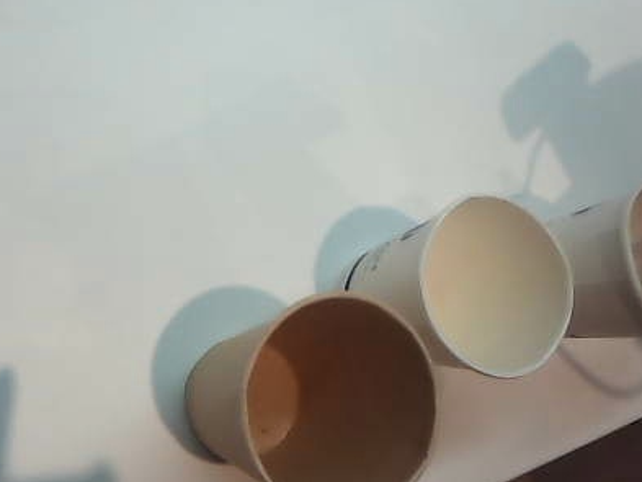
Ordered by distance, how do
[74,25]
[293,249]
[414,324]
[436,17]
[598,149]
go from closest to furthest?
[414,324] < [74,25] < [293,249] < [436,17] < [598,149]

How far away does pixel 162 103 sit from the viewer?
0.33 metres

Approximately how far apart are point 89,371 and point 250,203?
0.347 ft

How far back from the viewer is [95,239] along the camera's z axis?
309mm

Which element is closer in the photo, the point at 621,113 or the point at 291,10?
the point at 291,10

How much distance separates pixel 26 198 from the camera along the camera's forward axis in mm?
298

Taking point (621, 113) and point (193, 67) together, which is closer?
point (193, 67)

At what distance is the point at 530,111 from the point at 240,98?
0.18 m

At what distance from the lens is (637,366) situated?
17.55 inches

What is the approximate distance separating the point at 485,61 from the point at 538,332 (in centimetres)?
18.3

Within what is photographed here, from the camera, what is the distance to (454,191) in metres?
0.40

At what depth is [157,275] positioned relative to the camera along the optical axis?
0.32 m

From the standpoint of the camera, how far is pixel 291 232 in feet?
1.16

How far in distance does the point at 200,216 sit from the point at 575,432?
24.0 centimetres

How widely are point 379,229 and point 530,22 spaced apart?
171 millimetres

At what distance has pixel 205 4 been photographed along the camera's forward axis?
35.2 centimetres

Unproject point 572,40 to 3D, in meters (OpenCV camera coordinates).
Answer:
(0.152, -0.122, 0.467)

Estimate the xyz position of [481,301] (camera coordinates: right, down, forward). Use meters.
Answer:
(0.073, 0.028, 0.344)

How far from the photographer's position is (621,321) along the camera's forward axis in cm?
33.6

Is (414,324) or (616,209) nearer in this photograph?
(414,324)

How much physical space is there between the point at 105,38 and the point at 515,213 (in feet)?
0.63

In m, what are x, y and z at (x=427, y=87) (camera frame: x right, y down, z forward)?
(0.057, -0.083, 0.407)

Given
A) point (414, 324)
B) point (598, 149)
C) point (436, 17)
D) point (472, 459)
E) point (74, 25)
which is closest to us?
point (414, 324)
